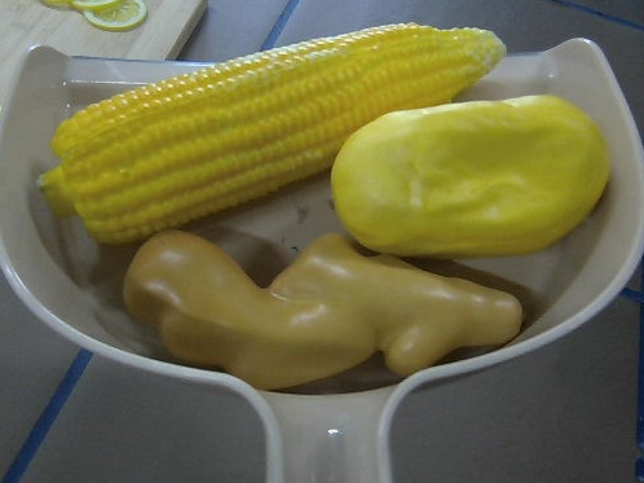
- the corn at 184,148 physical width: 1.8 inches
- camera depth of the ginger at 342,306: 7.2 inches
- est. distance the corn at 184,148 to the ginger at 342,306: 2.9 inches
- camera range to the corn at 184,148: 7.9 inches
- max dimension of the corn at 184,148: 7.0 inches
